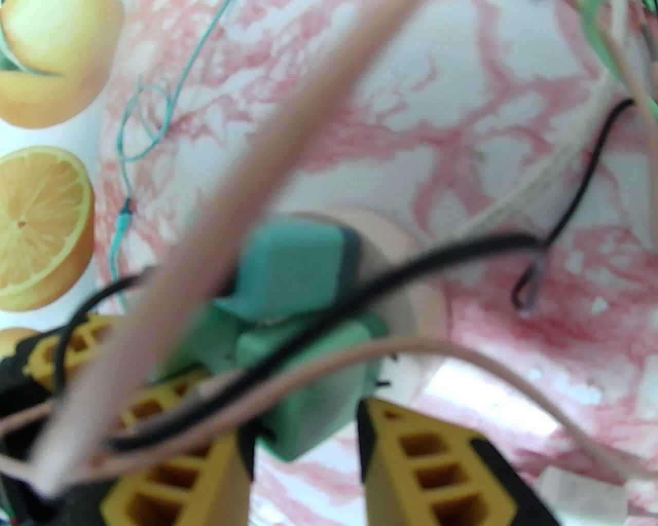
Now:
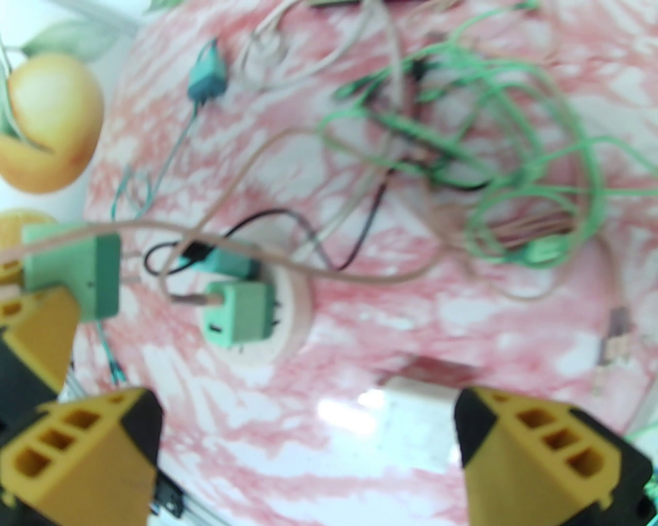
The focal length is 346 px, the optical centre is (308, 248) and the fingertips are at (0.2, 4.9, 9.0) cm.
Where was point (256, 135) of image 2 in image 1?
[339, 13]
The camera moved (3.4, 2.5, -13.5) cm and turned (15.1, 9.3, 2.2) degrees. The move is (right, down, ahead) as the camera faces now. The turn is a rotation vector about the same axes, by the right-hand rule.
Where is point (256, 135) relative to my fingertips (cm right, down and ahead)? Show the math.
In image 1: (339, 13)
Lens distortion: too large to triangulate
Depth by eye ≈ 30.3 cm
Right of the camera ≈ -4.8 cm
Down from the camera ≈ -10.4 cm
Offset = (right, down, depth) - fingertips = (-4.8, -10.4, 30.3) - (0.2, 4.9, 9.0) = (-5.0, -15.3, 21.3) cm
Between the fingers? no
